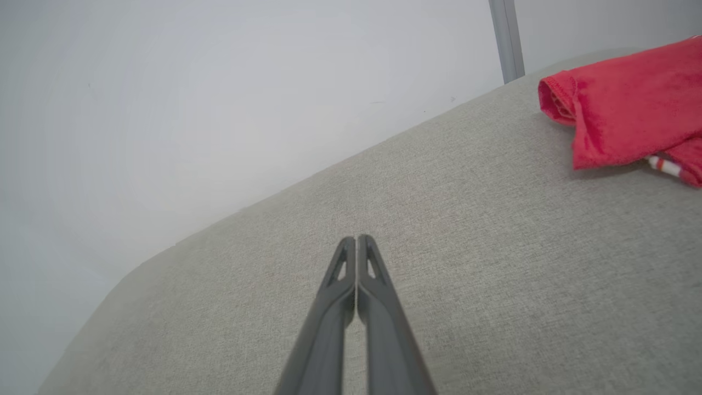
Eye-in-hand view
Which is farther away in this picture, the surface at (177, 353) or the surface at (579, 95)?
surface at (177, 353)

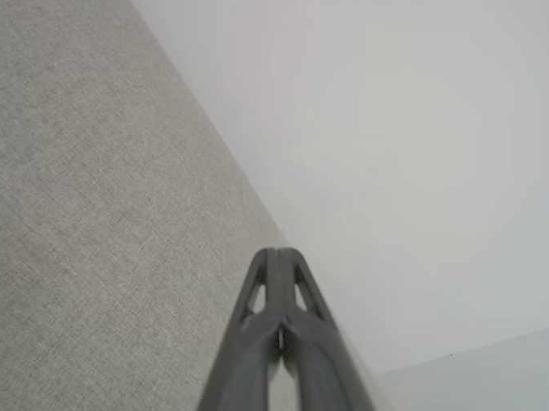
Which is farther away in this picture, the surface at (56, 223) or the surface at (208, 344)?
surface at (208, 344)

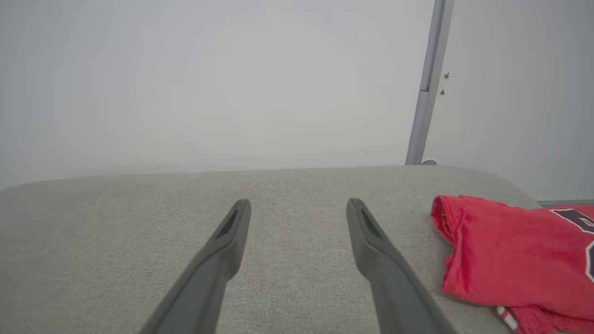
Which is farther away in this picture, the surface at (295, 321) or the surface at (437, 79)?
surface at (437, 79)

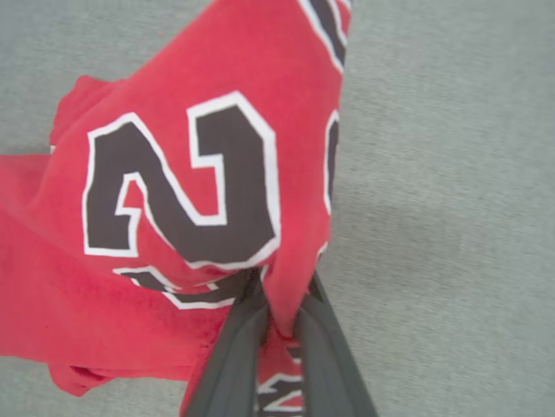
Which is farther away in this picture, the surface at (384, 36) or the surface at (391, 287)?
surface at (384, 36)

